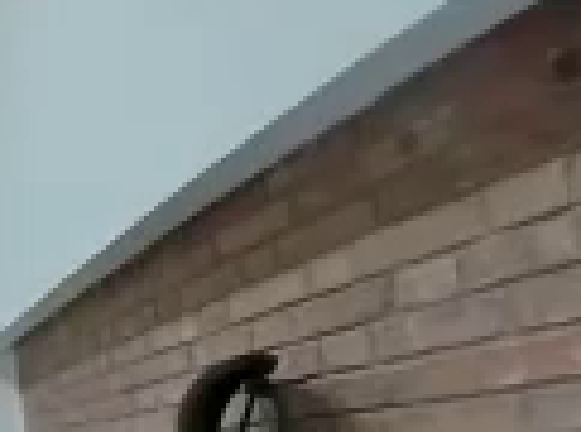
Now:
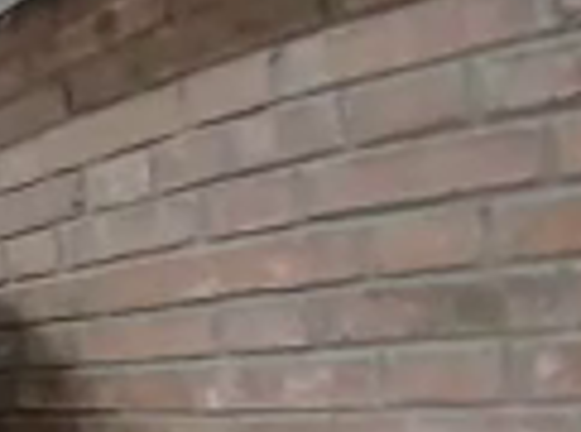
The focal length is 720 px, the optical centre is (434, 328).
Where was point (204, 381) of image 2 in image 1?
out of view
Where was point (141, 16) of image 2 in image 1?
[440, 134]
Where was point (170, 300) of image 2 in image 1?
[480, 388]
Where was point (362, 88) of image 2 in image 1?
out of view
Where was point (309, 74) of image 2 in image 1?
out of view
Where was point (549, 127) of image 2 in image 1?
out of view
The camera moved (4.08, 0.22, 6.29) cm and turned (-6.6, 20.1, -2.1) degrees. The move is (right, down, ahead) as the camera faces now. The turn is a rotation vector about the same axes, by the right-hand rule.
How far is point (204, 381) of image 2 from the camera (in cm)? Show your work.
Match in image 1: out of view, so can't triangulate
Estimated depth ~ 72.8 cm
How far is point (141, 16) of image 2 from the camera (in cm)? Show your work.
Match in image 1: (440, 134)
Lens distortion: too large to triangulate
Estimated depth ~ 69.0 cm
